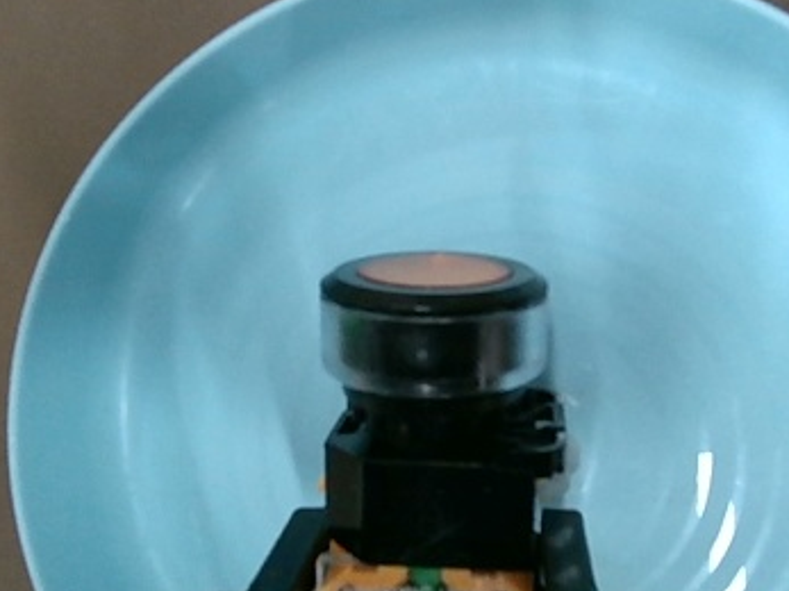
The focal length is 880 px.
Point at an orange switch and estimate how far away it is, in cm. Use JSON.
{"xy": [430, 351], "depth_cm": 12.7}
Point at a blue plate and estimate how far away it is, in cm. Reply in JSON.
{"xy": [776, 294], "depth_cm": 15.9}
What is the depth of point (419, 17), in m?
0.150
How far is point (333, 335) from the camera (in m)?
0.134
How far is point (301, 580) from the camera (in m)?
0.136
